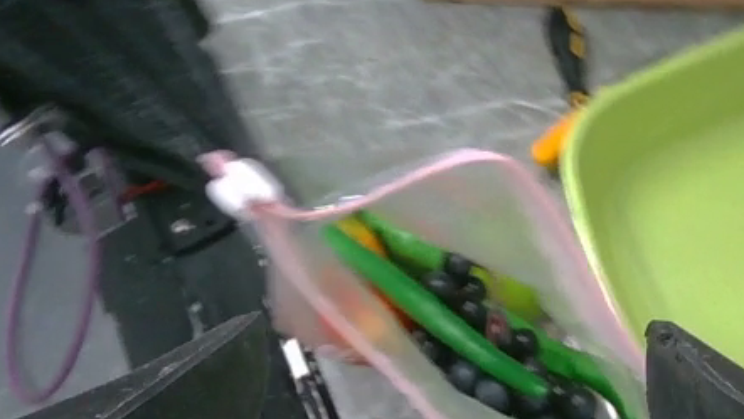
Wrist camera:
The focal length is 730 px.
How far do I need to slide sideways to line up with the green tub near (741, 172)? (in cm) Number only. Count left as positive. -18.9
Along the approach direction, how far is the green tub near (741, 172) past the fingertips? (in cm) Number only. 28.9
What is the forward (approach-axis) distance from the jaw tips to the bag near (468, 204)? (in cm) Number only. 6.4
